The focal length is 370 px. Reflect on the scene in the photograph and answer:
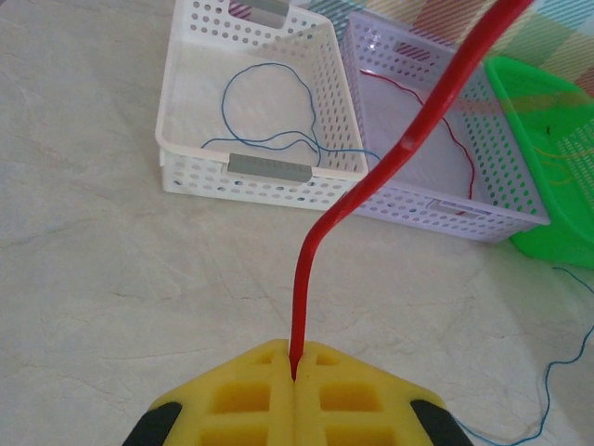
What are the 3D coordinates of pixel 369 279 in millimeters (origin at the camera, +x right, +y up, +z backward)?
(88, -62, -409)

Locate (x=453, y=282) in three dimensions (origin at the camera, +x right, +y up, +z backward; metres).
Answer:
(0.199, -0.072, -0.447)

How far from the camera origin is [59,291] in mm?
300

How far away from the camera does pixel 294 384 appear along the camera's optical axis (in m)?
0.070

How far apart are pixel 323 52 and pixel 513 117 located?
28.8cm

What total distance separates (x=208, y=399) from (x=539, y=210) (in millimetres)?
509

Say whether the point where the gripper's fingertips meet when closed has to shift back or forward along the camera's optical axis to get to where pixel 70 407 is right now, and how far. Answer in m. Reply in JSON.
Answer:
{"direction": "forward", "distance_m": 0.171}

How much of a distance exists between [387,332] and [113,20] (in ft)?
1.740

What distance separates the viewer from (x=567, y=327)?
1.554 ft

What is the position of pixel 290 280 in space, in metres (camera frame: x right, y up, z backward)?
(-0.001, -0.058, -0.376)

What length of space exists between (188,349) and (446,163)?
46.6 cm

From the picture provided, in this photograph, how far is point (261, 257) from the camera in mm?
379

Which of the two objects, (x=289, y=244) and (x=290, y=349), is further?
(x=289, y=244)

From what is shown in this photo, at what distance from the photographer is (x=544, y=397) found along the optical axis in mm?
405

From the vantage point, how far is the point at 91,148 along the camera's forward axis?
1.244 ft

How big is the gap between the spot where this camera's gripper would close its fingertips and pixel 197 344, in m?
0.247

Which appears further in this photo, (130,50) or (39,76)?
(130,50)

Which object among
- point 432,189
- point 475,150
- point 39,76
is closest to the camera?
point 39,76

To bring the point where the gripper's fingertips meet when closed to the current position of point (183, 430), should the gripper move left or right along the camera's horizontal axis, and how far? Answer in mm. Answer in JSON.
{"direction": "left", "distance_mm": 18}

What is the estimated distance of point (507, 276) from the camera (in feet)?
1.592

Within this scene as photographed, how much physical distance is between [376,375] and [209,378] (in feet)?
0.109

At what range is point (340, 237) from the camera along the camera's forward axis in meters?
0.426

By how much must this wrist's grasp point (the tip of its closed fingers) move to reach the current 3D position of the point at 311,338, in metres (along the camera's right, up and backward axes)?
(0.018, -0.075, -0.258)

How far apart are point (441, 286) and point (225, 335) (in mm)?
266

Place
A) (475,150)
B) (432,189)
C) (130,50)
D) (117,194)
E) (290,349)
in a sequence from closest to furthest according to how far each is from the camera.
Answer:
(290,349)
(117,194)
(130,50)
(432,189)
(475,150)

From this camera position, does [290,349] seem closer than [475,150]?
Yes

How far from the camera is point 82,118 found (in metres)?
0.394
